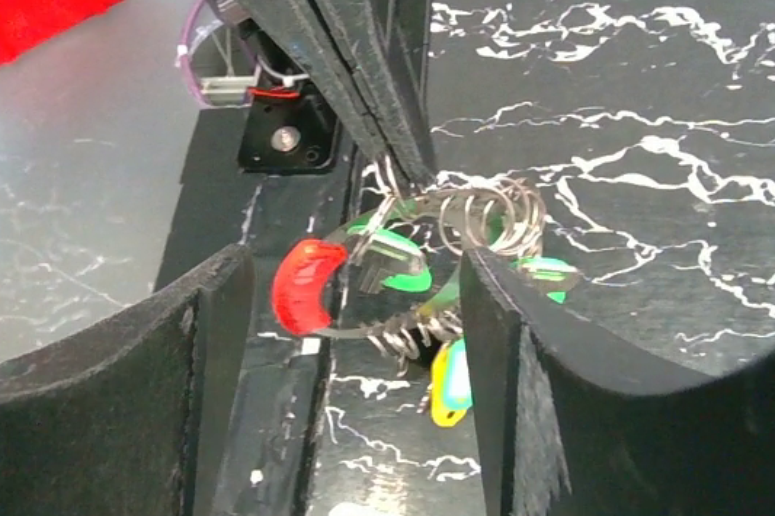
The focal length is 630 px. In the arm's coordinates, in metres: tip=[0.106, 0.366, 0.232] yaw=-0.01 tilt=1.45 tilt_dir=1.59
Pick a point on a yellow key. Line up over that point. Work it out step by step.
Yellow key: pixel (447, 381)
Spot straight below the gripper: (450, 436)
Offset right in the image ≈ 0.003 m
Offset up in the image ≈ 0.019 m
Image right, in the arm's axes = (cos(yaw), sin(yaw)) = (cos(-0.01), sin(-0.01)) = (1.000, -0.010)
Image up, in the arm's axes = (-sin(yaw), cos(yaw)) = (0.010, 1.000)
Move = offset right × image right + offset up × image up = 0.003 × (1.000, -0.010) + 0.019 × (0.010, 1.000) = (0.003, 0.019) m
Target = tip + move = (0.106, 0.366) + (0.003, 0.019) = (0.109, 0.385) m
Distance to move = √(0.003² + 0.019²) = 0.019 m
Lined up already (within 0.02 m)? 0.019 < 0.02, so yes
